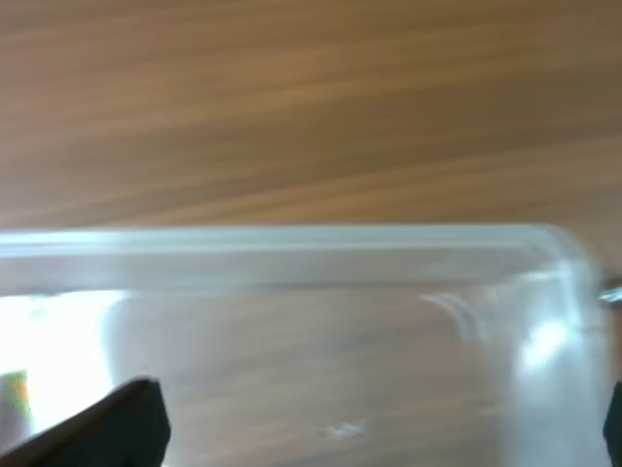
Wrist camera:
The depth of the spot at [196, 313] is 31 cm.
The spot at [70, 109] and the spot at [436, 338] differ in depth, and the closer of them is the spot at [436, 338].
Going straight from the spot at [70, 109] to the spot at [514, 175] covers 28 cm.
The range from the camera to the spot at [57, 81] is 35 cm.
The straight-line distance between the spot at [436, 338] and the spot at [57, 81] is 28 cm.
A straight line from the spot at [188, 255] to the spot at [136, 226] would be 4 cm long.
